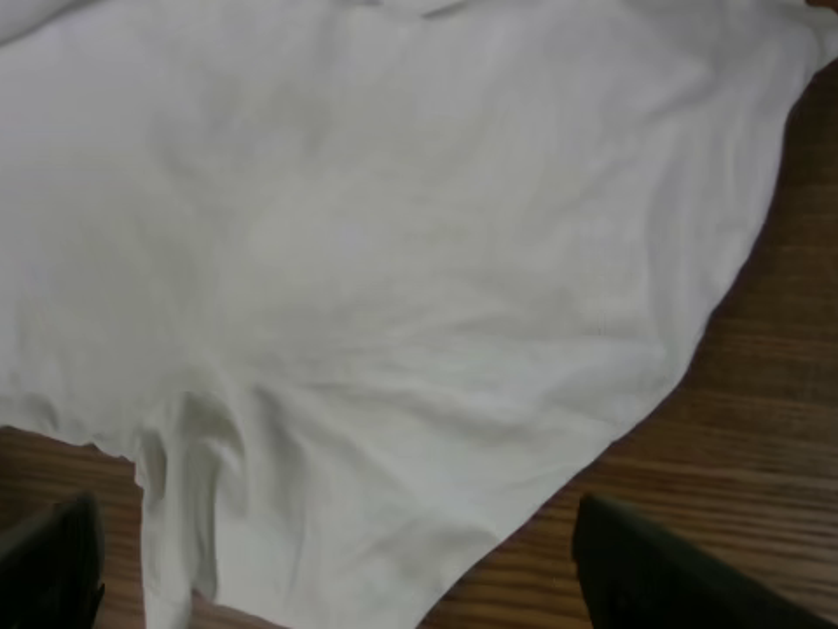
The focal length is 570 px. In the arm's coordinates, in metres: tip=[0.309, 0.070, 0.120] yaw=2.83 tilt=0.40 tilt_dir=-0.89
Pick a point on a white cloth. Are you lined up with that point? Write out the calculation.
White cloth: at (308, 247)
Where the gripper would land: (466, 337)
Error right in the image ≈ -0.065 m
Error up in the image ≈ 0.030 m
Image right, in the arm's axes = (cos(yaw), sin(yaw)) = (cos(2.83), sin(2.83)) = (-0.952, 0.307)
Image up, in the arm's axes = (-sin(yaw), cos(yaw)) = (-0.307, -0.952)
Move = error right × image right + error up × image up = -0.065 × (-0.952, 0.307) + 0.030 × (-0.307, -0.952) = (0.053, -0.049) m
Goal = tip + move = (0.309, 0.070) + (0.053, -0.049) = (0.362, 0.021) m
Distance to move = √(0.053² + (-0.049)²) = 0.072 m
Lined up (within 0.02 m)? 0.072 ≥ 0.02, so no
